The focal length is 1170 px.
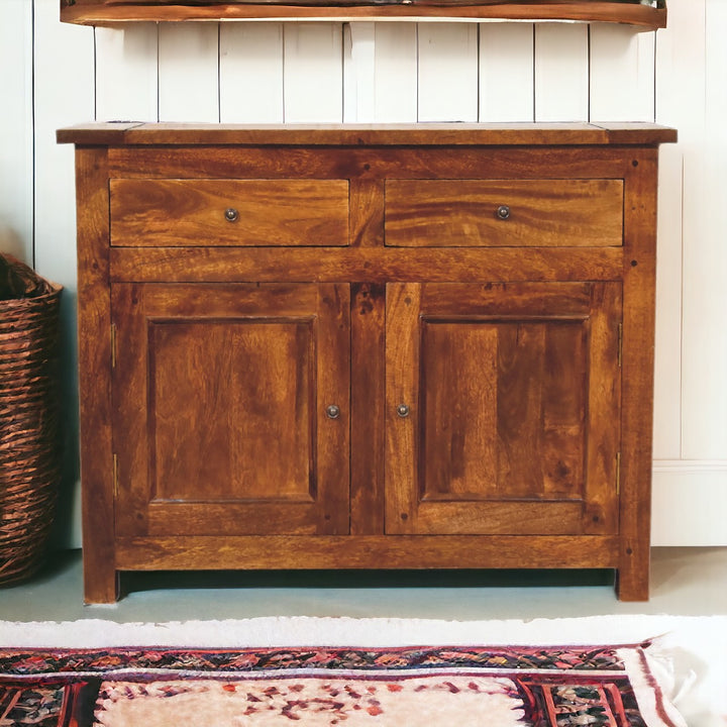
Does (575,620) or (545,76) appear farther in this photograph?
(545,76)

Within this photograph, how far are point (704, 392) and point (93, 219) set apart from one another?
4.82 ft

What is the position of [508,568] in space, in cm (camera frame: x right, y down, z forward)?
(32, 45, 254)

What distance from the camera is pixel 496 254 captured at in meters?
2.29

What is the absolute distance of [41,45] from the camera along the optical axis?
2662mm

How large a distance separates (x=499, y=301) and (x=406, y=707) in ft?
2.71

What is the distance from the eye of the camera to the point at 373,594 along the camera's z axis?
7.99 feet

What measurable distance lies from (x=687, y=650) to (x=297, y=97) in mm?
1464

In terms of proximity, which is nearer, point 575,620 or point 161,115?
point 575,620

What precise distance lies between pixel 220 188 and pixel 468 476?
0.75 metres

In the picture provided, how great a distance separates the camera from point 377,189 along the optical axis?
2271 mm

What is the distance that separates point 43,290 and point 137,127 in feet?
1.55

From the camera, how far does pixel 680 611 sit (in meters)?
2.34

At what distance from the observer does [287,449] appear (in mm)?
2340

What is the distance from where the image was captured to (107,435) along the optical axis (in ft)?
7.64

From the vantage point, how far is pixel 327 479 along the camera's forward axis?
2346 millimetres

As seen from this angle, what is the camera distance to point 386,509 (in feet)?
7.73

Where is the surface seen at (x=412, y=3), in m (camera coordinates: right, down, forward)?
(0.11, -0.79, 2.57)

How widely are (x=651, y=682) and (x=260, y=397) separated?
0.91 m

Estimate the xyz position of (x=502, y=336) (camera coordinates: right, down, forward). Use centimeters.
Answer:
(27, -5, 231)
